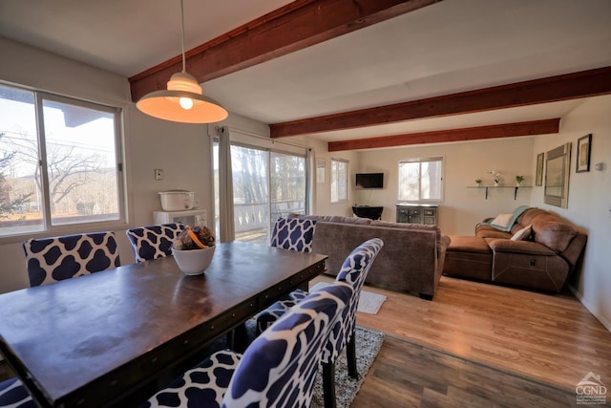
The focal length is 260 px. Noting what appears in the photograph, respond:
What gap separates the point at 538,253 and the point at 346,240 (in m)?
2.22

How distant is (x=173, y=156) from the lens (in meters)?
3.24

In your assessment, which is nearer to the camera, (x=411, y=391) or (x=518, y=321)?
(x=411, y=391)

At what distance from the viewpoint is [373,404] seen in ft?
5.09

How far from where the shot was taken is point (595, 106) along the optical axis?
114 inches

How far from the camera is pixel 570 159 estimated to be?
3.41 metres

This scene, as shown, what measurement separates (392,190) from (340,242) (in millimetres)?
4264

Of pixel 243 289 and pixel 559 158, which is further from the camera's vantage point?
pixel 559 158

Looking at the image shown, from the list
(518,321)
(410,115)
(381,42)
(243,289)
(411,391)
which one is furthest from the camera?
(410,115)

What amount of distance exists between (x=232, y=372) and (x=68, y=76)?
2.93m

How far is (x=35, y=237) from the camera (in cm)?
226

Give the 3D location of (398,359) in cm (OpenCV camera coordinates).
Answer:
(69, 115, 194)

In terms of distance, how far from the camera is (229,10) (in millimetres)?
1687

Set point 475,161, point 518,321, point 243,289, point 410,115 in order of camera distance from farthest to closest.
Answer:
1. point 475,161
2. point 410,115
3. point 518,321
4. point 243,289

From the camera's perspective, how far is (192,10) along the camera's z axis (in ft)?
5.53

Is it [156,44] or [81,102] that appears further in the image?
[81,102]

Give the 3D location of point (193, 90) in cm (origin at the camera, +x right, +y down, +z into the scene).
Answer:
(-65, -66, 152)

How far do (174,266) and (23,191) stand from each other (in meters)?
1.67

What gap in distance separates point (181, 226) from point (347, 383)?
1.87 m

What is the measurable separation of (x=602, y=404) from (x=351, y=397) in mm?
1478

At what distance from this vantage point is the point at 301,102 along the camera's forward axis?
3512mm

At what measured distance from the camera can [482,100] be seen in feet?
10.1

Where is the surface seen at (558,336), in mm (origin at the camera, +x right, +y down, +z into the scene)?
(2143, 1122, 2211)
